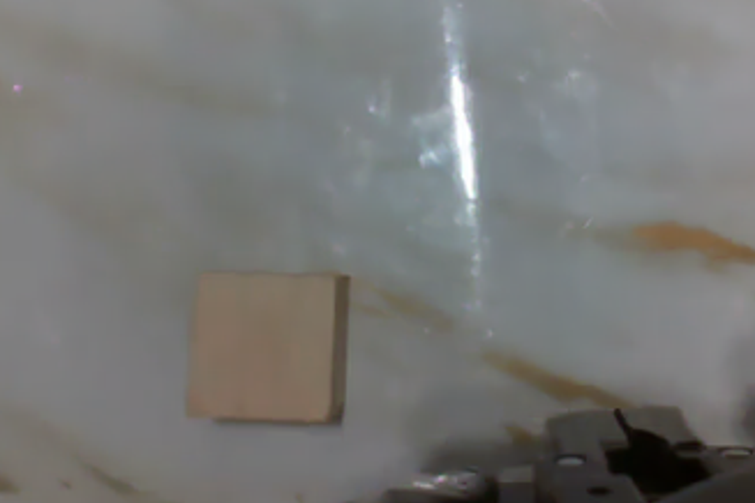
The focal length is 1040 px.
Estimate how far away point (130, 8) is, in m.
0.41
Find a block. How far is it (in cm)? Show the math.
Location: (268, 335)
Edges: (191, 344), (345, 350)
Apparent size = sqrt((345 - 191)^2 + (350 - 344)^2) = 154 px
True size ≈ 5.9 cm
Distance = focal length * true size / apparent size = 1040 * 5.9 / 154 = 39.8 cm
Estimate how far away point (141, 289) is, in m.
0.40
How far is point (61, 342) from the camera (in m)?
0.40
